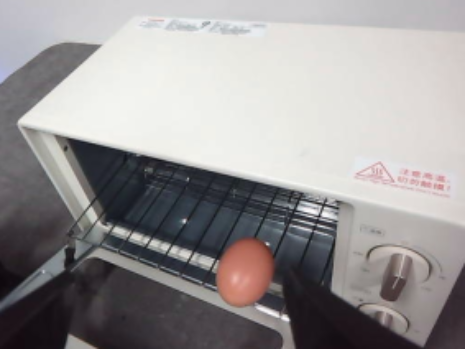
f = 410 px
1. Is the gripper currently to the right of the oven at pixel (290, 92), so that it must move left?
nope
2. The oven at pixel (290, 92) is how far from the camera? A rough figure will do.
328mm
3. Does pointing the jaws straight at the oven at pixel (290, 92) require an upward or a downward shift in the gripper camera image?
up
